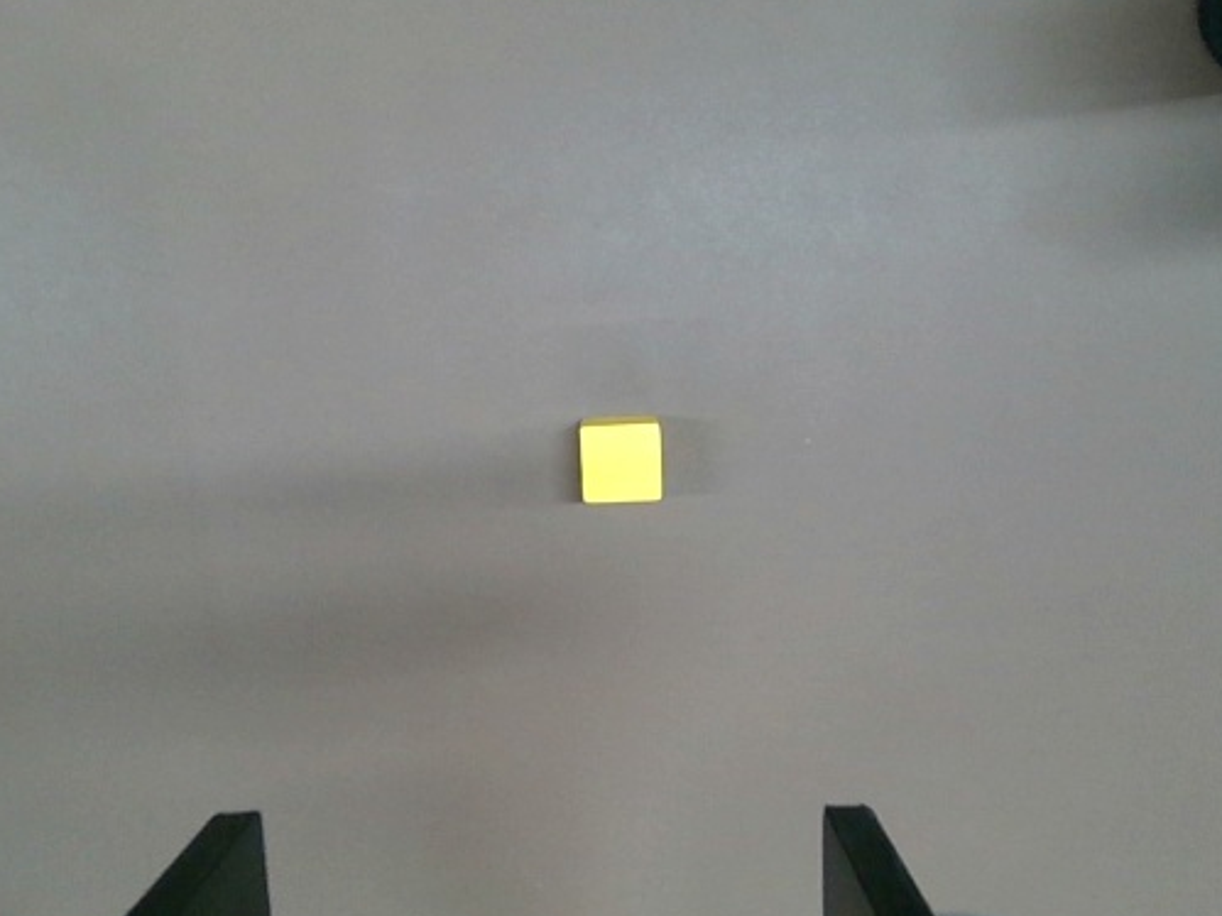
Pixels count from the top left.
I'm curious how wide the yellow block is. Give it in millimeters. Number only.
52
